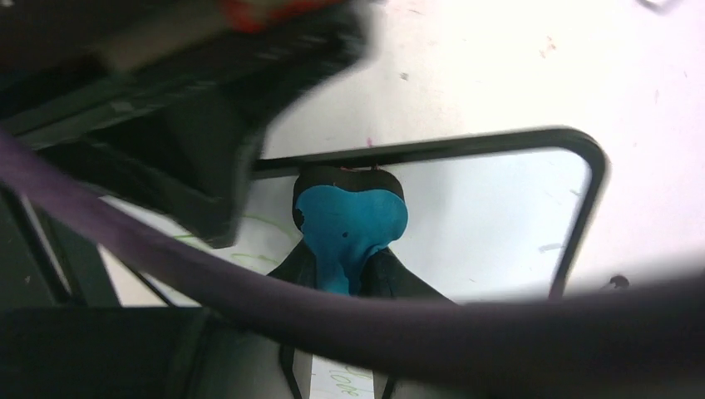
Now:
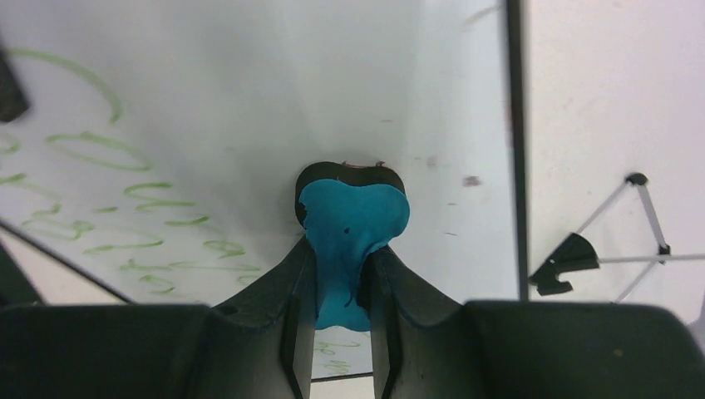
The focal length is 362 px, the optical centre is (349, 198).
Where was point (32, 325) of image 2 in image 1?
on the gripper
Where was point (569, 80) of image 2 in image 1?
hidden
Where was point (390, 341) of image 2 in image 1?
on the gripper
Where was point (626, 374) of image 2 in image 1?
on the gripper
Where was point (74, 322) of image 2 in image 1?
on the gripper
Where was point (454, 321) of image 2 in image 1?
on the gripper
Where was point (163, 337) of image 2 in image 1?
on the gripper
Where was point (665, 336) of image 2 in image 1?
on the gripper
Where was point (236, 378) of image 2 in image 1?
on the gripper
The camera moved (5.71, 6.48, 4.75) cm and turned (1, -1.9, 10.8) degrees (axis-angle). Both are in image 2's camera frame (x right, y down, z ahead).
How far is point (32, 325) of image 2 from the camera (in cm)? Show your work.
Same point in image 1: it moves with the camera, so can't triangulate
Depth by eye: about 3.3 cm
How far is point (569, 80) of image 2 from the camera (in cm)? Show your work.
Same point in image 1: hidden, so can't triangulate
Depth by eye: about 31.4 cm
